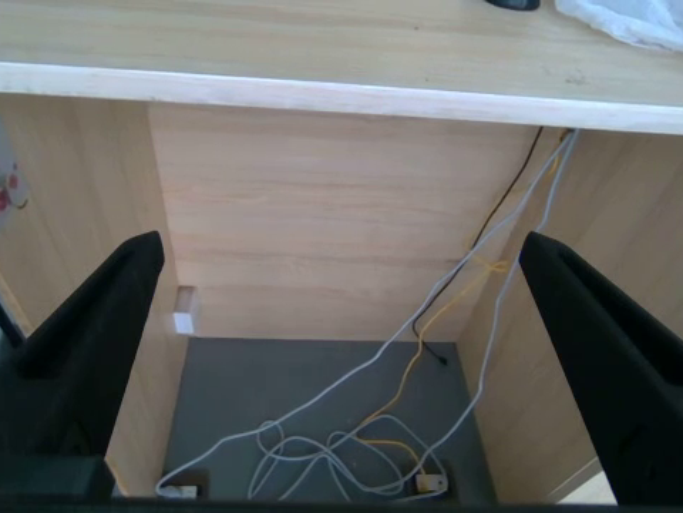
[request] What's the depth of the spot at pixel 541,173 in this frame? Measure in meters. Digits only.
[reply] 0.902
[request] What's the depth of the spot at pixel 678,292 in this frame? Measure in meters. Digits only.
[reply] 0.635
[request] What's the depth of the spot at pixel 421,208 in this frame? Measure in meters. Digits only.
[reply] 0.955
[request] What's the depth of the spot at pixel 363,235 in this frame? Measure in meters. Digits only.
[reply] 0.990
